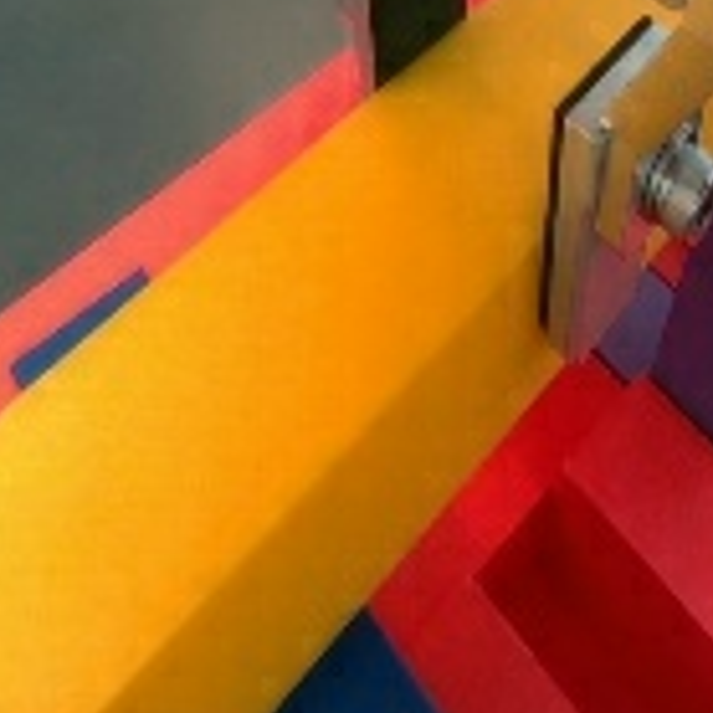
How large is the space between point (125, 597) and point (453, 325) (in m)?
0.05

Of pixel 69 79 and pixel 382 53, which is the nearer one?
pixel 382 53

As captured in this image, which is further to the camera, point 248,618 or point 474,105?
point 474,105

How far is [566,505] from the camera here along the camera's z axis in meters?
0.21

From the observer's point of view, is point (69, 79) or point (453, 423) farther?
point (69, 79)

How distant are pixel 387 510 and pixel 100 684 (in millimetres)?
45

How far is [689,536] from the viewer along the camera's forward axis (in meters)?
0.19

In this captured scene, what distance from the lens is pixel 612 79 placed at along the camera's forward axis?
0.11 m

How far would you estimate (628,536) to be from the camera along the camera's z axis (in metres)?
0.20

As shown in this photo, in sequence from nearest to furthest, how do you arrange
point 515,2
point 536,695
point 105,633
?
point 105,633 < point 515,2 < point 536,695

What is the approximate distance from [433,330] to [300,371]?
0.02 metres

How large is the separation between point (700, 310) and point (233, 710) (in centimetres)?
13.5

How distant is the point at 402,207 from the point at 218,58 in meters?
0.27

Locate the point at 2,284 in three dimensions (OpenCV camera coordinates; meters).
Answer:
(-0.131, -0.020, 0.317)

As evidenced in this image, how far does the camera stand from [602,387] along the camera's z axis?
227 millimetres

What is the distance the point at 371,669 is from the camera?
0.420 feet

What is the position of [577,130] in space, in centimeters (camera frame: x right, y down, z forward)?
(2.9, -2.2, 10.4)

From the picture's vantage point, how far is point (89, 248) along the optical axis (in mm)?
249

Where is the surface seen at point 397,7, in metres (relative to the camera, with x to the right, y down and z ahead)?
(0.007, -0.043, 0.133)

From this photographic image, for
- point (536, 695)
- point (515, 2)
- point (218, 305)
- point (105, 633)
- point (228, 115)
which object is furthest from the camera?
point (228, 115)

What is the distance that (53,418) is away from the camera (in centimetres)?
10.9

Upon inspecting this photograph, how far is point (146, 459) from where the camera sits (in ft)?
0.35
